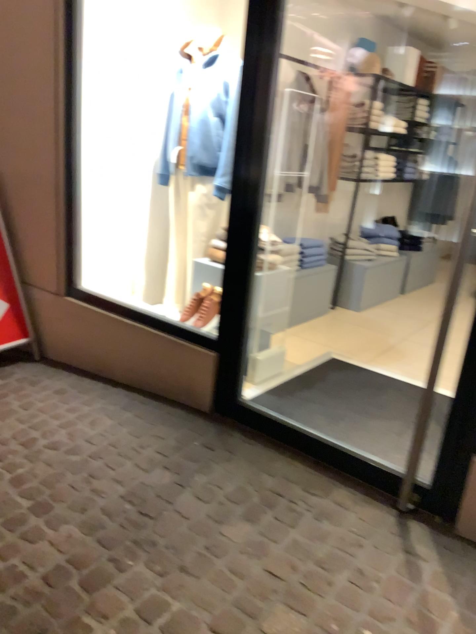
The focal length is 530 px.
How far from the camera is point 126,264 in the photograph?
334 cm

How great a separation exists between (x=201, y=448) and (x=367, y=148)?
2818 millimetres

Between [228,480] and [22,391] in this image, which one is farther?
[22,391]

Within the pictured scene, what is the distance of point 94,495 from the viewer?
6.63ft

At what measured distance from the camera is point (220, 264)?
309 centimetres

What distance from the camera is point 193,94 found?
2.83 m

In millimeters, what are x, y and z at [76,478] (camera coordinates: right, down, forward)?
(-640, 671, 2117)

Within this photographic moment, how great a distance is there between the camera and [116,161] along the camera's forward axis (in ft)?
10.1

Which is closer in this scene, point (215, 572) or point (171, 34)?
point (215, 572)

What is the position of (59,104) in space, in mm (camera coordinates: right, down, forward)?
(-960, -1115, 2867)

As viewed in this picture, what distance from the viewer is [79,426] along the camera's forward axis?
8.22ft

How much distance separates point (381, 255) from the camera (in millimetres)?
4484

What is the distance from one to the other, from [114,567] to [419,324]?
3.29 metres

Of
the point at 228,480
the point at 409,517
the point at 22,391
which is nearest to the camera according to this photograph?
the point at 409,517

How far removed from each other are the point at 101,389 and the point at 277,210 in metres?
1.74

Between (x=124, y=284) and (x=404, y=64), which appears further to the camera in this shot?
(x=404, y=64)

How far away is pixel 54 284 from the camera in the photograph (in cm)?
322

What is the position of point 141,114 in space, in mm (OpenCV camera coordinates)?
(-562, -1153, 3113)

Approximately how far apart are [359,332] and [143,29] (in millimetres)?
2499

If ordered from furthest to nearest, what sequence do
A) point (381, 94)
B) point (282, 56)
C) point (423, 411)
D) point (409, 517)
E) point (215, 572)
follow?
point (381, 94) > point (282, 56) > point (423, 411) > point (409, 517) > point (215, 572)

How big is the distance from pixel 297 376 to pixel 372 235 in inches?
70.2

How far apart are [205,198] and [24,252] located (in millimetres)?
1209

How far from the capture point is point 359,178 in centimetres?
409
